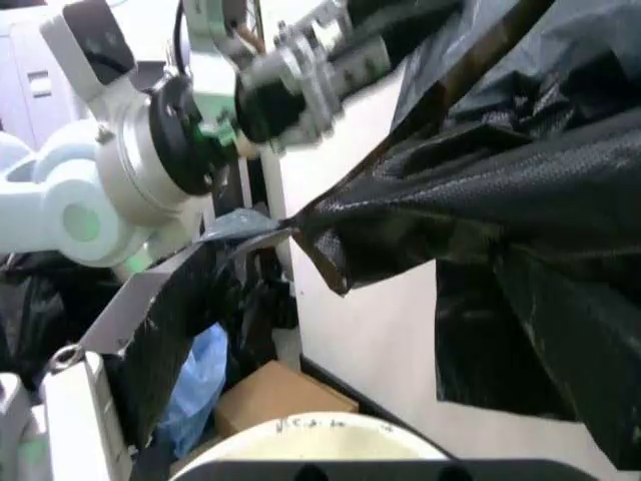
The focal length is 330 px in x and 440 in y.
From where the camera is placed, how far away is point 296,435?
28.8 centimetres

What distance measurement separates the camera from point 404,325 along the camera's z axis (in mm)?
568

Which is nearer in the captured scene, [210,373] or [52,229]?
[52,229]

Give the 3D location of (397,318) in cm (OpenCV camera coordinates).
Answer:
(14.6, 10.1, 58.2)

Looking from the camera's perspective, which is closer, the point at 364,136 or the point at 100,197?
the point at 100,197

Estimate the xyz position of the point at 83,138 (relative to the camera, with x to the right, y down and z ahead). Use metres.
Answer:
(-0.177, -0.060, 0.248)

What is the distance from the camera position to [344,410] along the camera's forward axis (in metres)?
0.649

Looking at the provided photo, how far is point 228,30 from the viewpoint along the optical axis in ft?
0.653

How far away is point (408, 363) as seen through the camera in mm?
577

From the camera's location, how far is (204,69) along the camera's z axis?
0.638 ft

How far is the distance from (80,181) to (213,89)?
0.430 feet

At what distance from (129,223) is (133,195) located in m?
0.026

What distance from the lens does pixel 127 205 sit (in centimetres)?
24.5

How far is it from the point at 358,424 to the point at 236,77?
225mm

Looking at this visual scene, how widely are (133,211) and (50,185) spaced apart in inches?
2.58

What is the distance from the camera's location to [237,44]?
0.200 m

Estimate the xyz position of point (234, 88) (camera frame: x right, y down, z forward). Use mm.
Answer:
(-47, -68, 191)

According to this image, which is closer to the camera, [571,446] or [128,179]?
[128,179]

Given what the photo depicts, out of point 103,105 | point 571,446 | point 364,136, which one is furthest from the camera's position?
point 364,136

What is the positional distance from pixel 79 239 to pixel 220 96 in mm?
162

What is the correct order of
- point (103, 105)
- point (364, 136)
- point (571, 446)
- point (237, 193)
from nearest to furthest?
point (103, 105) < point (571, 446) < point (364, 136) < point (237, 193)

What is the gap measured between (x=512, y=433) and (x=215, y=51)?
1.623 ft

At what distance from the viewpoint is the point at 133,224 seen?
25.8 centimetres
